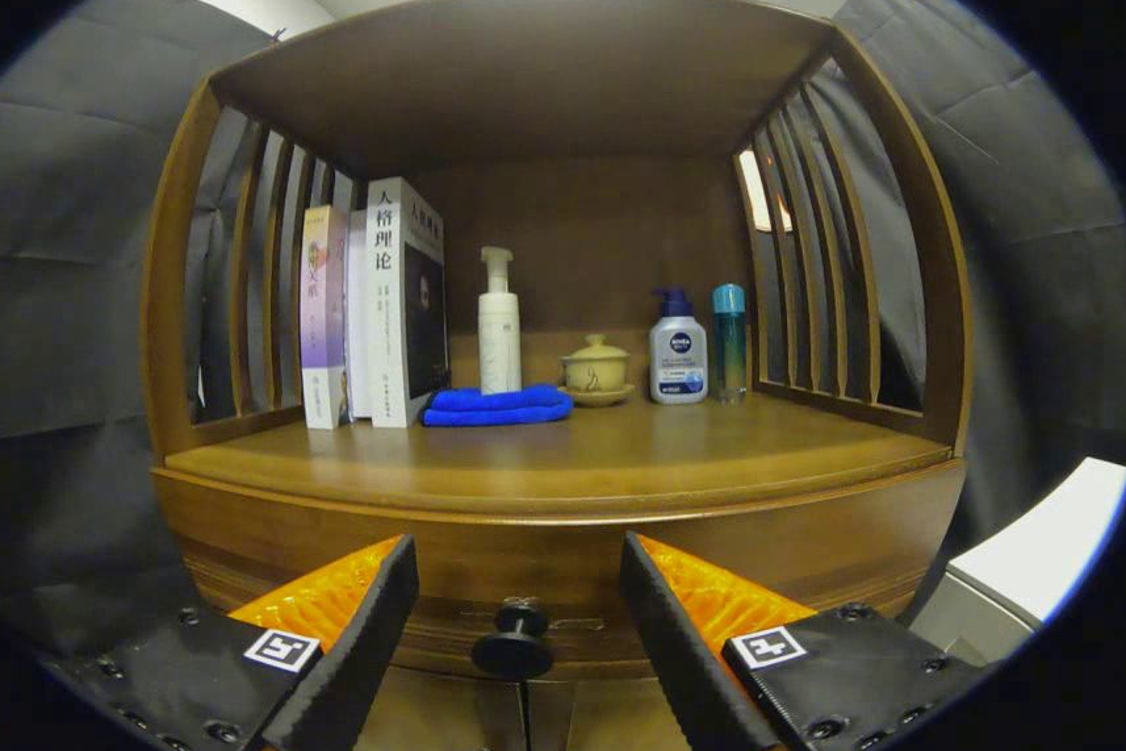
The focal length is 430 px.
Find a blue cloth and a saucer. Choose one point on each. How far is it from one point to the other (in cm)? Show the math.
Blue cloth: at (459, 409), depth: about 37.9 cm
Saucer: at (594, 399), depth: about 44.2 cm
Offset in the image plane: about 13.1 cm
Depth offset = 44.2 - 37.9 = 6.3 cm
Total distance = sqrt(offset in the image plane^2 + depth offset^2) = sqrt(13.1^2 + 6.3^2) = 14.5 cm
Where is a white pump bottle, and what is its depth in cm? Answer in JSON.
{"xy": [499, 307], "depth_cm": 43.9}
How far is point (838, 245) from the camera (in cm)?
29.0
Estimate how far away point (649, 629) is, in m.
0.102
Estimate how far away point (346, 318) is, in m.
0.388
